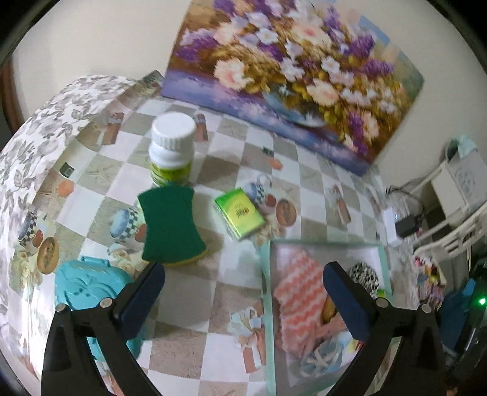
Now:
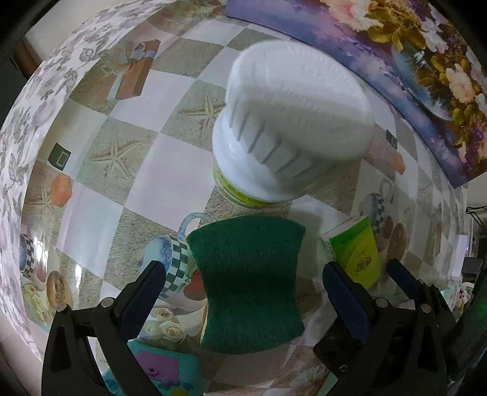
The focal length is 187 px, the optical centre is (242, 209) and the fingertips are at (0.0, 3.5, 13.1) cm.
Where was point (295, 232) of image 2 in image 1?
[189, 191]
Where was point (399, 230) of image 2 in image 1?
[284, 202]
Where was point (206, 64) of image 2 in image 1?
[148, 128]
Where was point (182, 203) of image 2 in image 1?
[135, 192]
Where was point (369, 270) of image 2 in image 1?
[249, 217]
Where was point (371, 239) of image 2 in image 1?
[245, 199]
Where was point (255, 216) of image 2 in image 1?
[169, 185]
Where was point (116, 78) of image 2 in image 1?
[101, 133]
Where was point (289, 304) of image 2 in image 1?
[192, 229]
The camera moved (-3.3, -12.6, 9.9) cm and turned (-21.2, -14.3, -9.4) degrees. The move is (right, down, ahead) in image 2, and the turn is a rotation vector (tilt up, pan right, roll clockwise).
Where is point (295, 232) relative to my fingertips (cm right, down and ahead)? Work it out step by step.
Match in image 1: (189, 191)
Lens distortion: small
With the camera's turn undone = (189, 191) rotated by (21.2, 14.3, 9.4) degrees = (244, 112)
Shift in y = 112 - 232 = -120 px
Pixels from centre = 112 - 209 = -97 px
Depth = (focal length * move down - pixels from centre * move ahead) / shift = (187 * (-12.6) - (-97) * 9.9) / (-120) = (-2356.2 - (-960.3)) / (-120) = -1395.9 / (-120) = 11.6 cm
Right of the camera = (x - centre x) * depth / focal length = (295 - 242) * 11.6 / 187 = 3.3 cm
Down from the camera = (y - centre y) * depth / focal length = (232 - 209) * 11.6 / 187 = 1.4 cm
Offset = (right, down, depth) - fingertips = (3.3, 1.4, 11.6) - (0.0, 3.5, 13.1) = (3.3, -2.1, -1.5) cm
Is that point where the fingertips would close? no
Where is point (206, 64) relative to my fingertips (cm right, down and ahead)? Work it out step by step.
Match in image 1: (148, 128)
Lens distortion: too large to triangulate
Estimated depth ≈ 14.5 cm
Right of the camera ≈ -3.6 cm
Down from the camera ≈ -14.6 cm
Offset = (right, down, depth) - fingertips = (-3.6, -14.6, 14.5) - (0.0, 3.5, 13.1) = (-3.6, -18.1, 1.4) cm
Is that point where the fingertips would close? no
